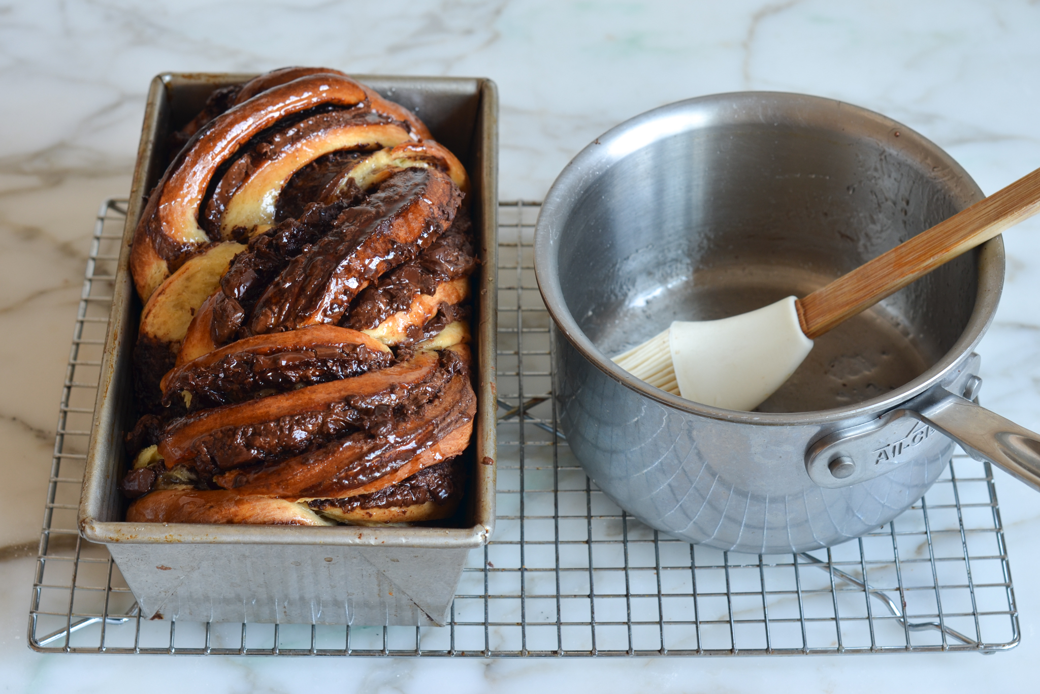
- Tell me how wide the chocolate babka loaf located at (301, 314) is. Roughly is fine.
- 0.11 metres
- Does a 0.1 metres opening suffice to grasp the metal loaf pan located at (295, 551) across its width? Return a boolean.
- false
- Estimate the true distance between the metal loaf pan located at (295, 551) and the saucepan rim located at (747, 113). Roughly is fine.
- 0.24 metres
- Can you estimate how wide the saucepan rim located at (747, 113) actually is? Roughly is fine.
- 0.16 metres
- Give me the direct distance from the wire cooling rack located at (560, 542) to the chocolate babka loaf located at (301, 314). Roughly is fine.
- 0.13 metres
